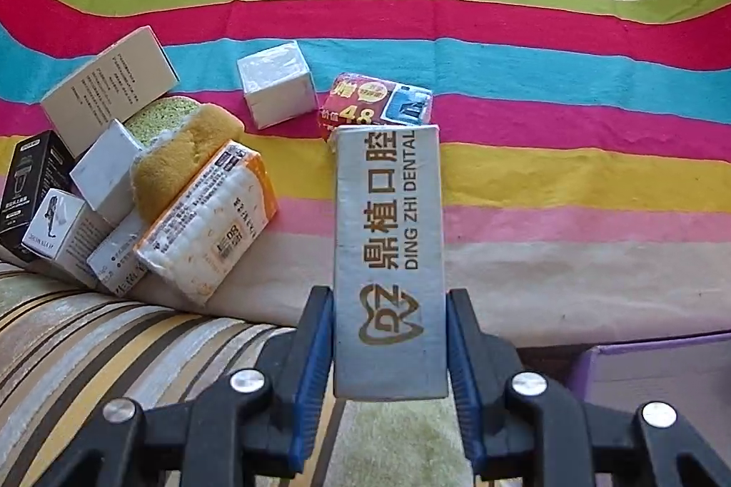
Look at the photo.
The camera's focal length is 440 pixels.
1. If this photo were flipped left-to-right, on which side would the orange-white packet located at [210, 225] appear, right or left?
right
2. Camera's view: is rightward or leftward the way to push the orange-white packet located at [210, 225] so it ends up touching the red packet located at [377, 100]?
rightward
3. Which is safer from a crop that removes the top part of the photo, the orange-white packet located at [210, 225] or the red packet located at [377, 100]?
the orange-white packet
